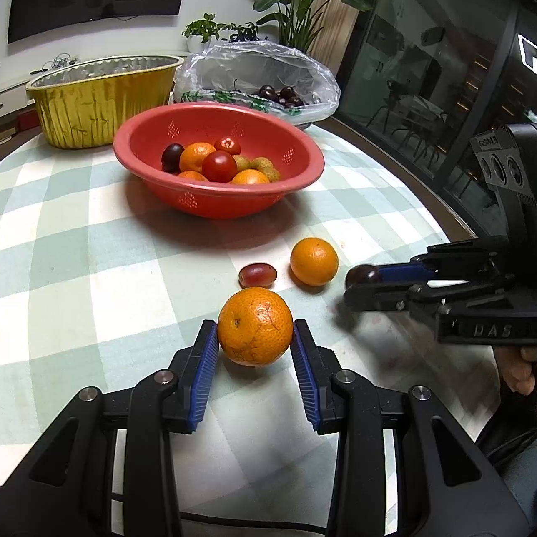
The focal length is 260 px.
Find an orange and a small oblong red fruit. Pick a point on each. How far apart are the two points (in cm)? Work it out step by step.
Orange: at (255, 327), depth: about 10.7 cm
Small oblong red fruit: at (260, 274), depth: about 17.7 cm
Difference in the image plane: about 1.9 cm
Depth difference = 17.7 - 10.7 = 7.0 cm
Straight-line distance = sqrt(difference in the image plane^2 + depth difference^2) = sqrt(1.9^2 + 7.0^2) = 7.3 cm
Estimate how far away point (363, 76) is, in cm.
203.5
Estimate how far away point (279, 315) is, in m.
0.113
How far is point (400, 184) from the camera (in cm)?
39.5
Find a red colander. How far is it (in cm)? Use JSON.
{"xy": [141, 139], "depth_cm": 21.8}
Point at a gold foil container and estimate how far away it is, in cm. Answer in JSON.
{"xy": [84, 103], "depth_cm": 20.8}
